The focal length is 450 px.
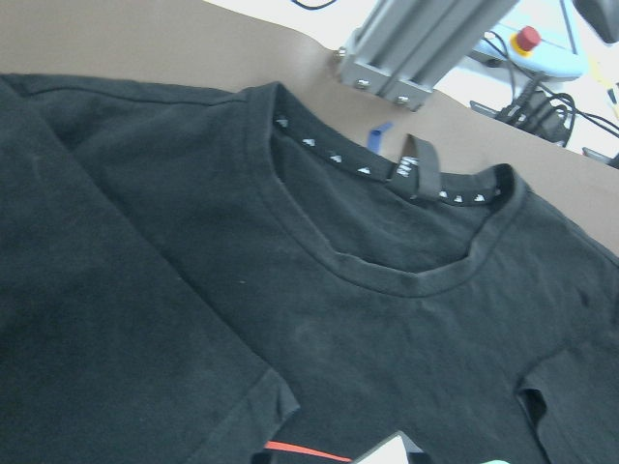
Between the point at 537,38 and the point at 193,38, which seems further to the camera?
the point at 537,38

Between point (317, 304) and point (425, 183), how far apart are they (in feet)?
0.361

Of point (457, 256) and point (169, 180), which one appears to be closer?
point (169, 180)

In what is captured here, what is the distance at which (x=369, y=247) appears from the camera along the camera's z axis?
0.274m

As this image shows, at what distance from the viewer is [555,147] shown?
0.387 metres

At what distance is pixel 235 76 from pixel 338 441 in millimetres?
222

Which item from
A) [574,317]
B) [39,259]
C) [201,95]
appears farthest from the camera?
[574,317]

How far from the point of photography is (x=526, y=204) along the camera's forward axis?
32.9 centimetres

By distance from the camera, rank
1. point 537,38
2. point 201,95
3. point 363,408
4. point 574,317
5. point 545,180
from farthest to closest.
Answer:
point 537,38
point 545,180
point 574,317
point 201,95
point 363,408

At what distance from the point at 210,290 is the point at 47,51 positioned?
0.160m

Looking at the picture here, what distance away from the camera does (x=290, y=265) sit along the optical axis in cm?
24.9

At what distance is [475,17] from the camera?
25.7 cm

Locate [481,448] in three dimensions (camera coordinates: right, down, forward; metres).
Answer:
(0.098, 0.122, 0.256)

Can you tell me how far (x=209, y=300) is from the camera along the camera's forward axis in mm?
226

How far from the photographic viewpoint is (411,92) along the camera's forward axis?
0.311 m

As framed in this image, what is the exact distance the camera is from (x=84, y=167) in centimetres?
22.5

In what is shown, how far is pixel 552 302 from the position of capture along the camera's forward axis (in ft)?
1.045

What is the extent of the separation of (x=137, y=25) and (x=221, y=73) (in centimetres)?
5.6

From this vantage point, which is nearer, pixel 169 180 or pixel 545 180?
pixel 169 180

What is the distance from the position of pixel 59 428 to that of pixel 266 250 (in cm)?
12.3

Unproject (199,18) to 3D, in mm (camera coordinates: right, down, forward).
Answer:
(-71, -139, 290)

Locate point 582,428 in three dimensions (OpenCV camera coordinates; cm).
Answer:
(17.5, 12.5, 28.8)

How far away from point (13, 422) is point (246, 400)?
0.096 metres
